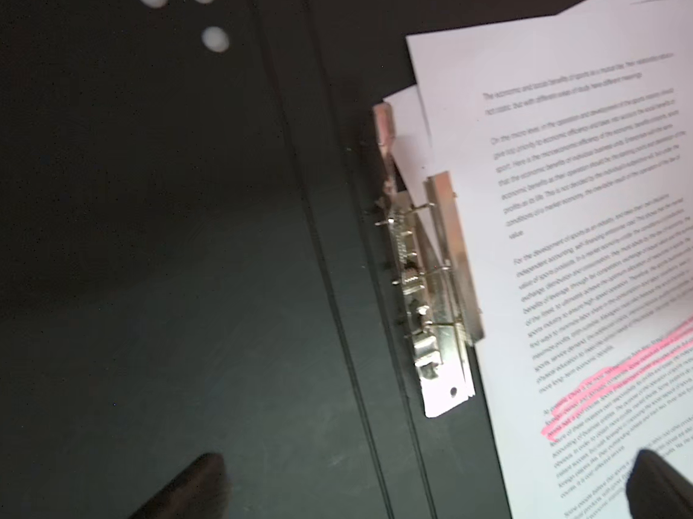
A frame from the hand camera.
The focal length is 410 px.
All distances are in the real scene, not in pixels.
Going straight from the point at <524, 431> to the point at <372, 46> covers 7.7 inches.
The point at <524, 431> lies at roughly 8.2 inches from the camera.
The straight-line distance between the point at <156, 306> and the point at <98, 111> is 2.5 inches.
